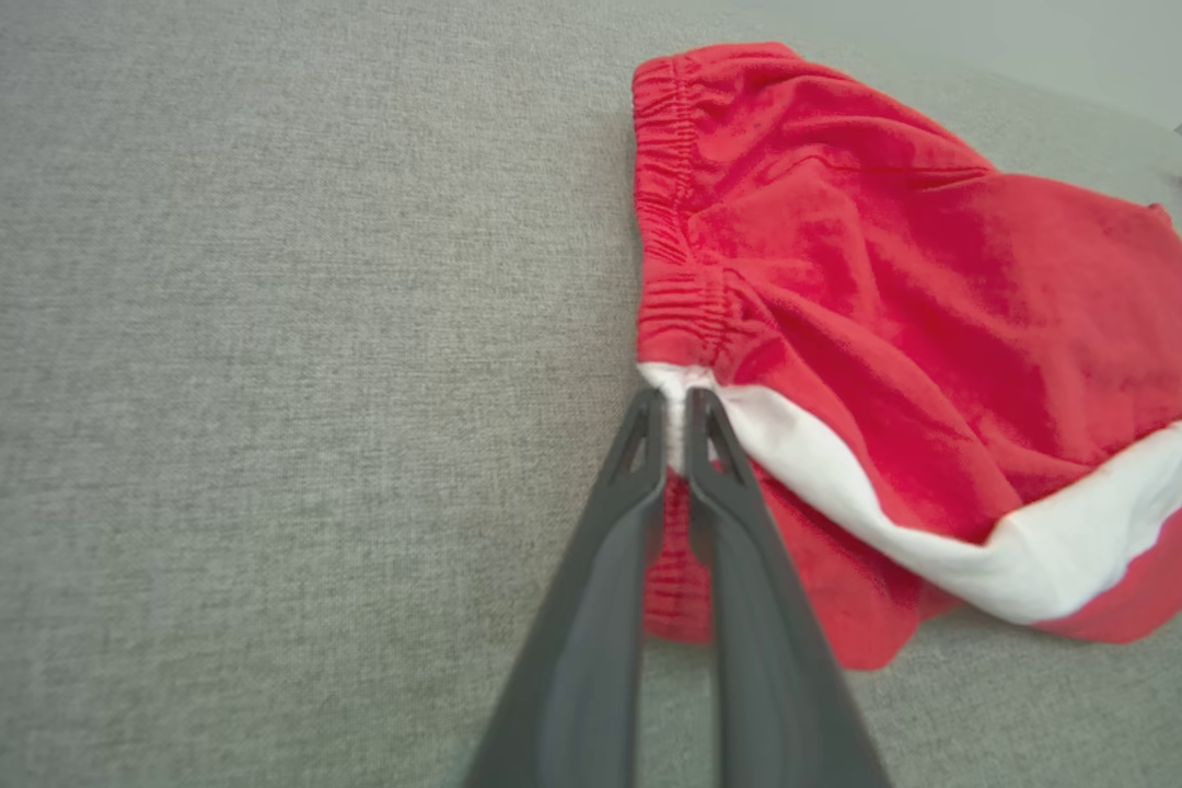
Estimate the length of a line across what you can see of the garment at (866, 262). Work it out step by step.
Real size ≈ 23.2 cm
Edge pixels: (705, 49), (1148, 632)
Apparent size = sqrt((1148 - 705)^2 + (632 - 49)^2) = 732 px
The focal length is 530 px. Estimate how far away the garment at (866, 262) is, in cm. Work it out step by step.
Distance from the camera = focal length * real size / apparent size = 530 * 23.2 / 732 = 16.8 cm
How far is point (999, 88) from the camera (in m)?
0.358
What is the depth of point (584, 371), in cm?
14.2
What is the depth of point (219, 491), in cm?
10.6
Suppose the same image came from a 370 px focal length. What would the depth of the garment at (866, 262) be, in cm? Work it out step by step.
Distance from the camera = focal length * real size / apparent size = 370 * 23.2 / 732 = 11.7 cm
